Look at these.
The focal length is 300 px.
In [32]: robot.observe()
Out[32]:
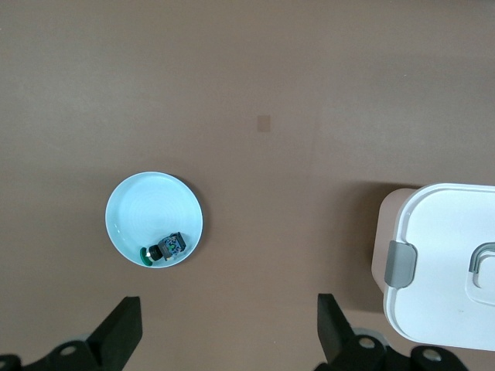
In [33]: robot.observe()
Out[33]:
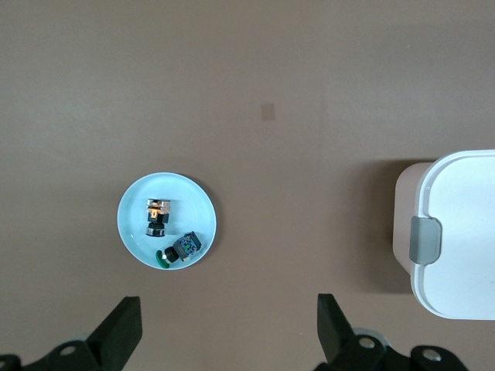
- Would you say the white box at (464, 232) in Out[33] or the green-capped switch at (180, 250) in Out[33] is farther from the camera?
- the green-capped switch
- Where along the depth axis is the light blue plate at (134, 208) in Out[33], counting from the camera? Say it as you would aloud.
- five hundred sixty-eight millimetres
